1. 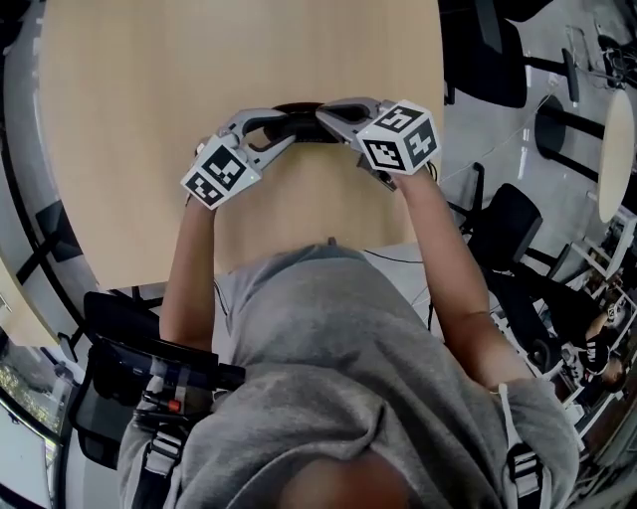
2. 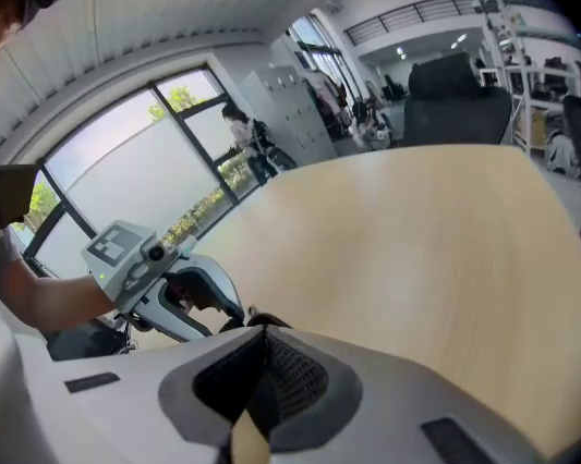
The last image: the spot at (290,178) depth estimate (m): 0.72
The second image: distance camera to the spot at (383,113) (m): 1.73
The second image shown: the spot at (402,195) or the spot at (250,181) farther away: spot at (250,181)
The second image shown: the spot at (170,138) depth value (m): 1.62
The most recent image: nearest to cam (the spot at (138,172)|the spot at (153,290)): spot at (153,290)
